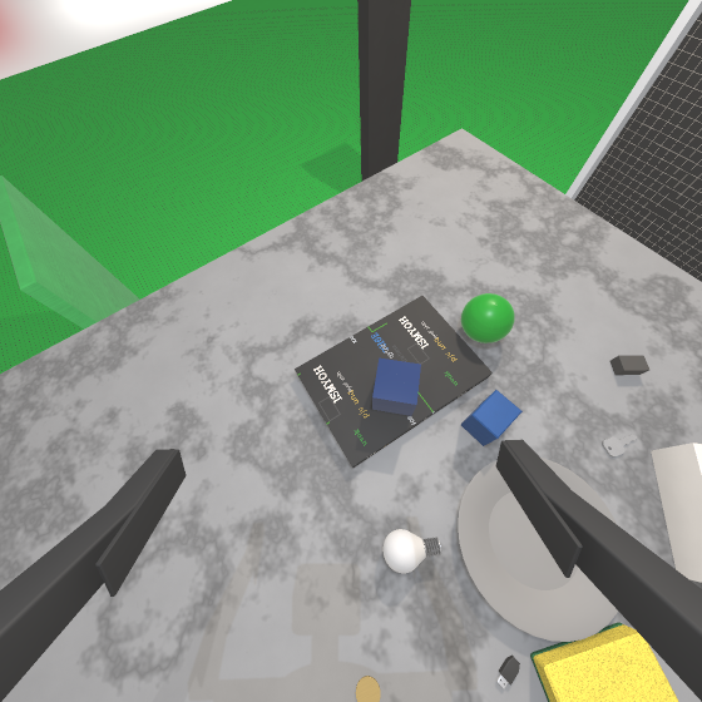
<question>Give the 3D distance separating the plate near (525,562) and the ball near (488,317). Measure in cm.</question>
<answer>Close to 27.1 centimetres.</answer>
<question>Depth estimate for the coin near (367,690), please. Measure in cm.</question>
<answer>I'd say 30.0 centimetres.</answer>
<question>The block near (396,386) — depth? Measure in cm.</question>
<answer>Maybe 36.1 centimetres.</answer>
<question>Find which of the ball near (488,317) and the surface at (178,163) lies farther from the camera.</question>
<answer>Looks like the surface at (178,163).</answer>
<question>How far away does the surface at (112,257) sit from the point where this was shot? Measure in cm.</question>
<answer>About 174.3 centimetres.</answer>
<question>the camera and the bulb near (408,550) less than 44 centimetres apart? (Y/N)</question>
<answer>Y</answer>
